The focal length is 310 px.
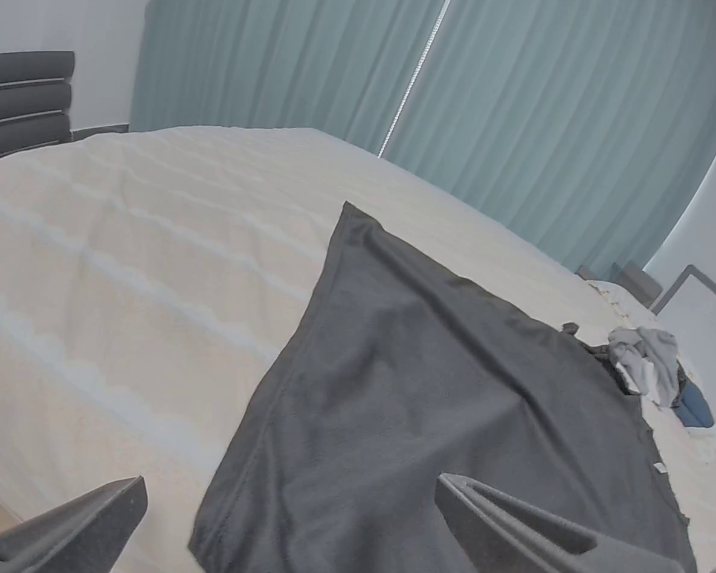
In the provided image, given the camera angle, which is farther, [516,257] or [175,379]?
[516,257]

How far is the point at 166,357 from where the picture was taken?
0.147m

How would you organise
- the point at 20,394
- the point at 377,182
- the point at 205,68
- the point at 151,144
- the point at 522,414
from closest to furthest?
the point at 20,394, the point at 522,414, the point at 151,144, the point at 377,182, the point at 205,68

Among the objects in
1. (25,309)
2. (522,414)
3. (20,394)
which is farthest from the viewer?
(522,414)

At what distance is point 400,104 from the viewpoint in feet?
4.924

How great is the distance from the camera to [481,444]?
203 millimetres

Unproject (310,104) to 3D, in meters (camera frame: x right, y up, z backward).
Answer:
(-0.214, 0.968, -1.546)

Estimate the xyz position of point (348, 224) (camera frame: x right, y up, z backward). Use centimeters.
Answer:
(-1.1, 7.8, -39.9)

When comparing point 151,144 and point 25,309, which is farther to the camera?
point 151,144

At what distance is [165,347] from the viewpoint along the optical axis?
0.152 m

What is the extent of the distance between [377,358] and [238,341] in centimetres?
9.8

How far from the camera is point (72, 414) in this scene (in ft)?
0.328

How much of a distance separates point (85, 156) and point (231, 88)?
163.1cm

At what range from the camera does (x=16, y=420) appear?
85 millimetres

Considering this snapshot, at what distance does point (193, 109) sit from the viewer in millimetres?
1622

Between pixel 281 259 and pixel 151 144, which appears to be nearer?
pixel 281 259

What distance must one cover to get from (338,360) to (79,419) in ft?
0.509

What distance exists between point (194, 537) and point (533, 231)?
1.953m

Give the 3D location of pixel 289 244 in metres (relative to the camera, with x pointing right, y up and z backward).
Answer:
(-0.067, 0.043, -0.310)

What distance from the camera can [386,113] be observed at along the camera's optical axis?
1.528m

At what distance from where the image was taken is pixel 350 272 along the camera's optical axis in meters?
0.305

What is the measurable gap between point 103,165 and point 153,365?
0.306 metres

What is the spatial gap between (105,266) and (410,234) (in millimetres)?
441
